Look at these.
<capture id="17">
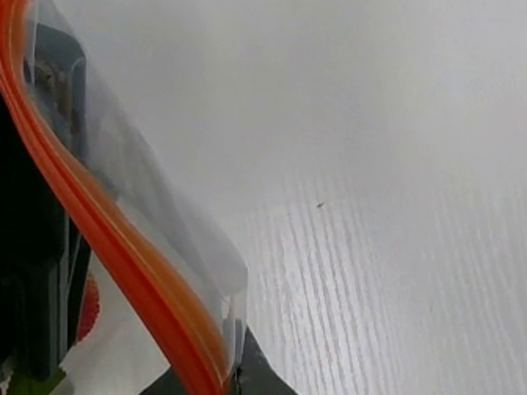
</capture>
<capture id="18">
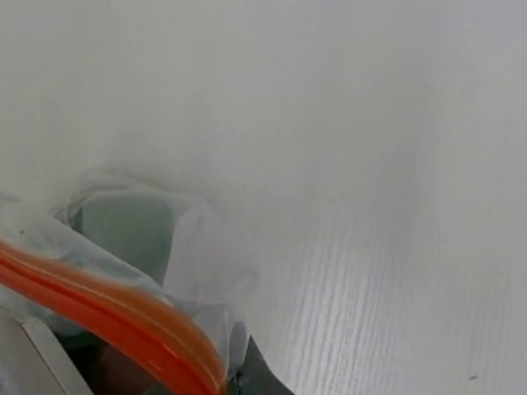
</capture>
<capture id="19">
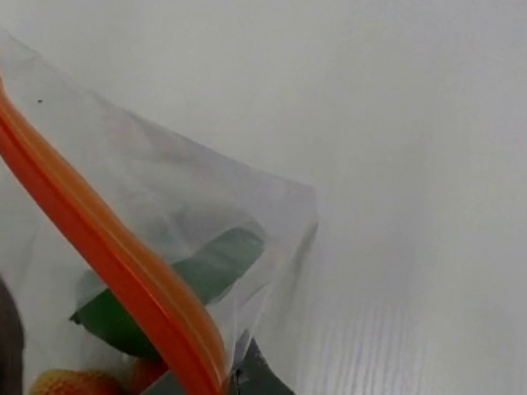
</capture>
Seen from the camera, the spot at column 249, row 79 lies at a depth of 34.9 cm.
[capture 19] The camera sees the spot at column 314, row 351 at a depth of 31.6 cm.
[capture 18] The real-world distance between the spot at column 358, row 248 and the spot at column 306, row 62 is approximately 10.5 cm.
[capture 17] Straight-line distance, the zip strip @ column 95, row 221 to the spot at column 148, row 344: 18.3 cm.
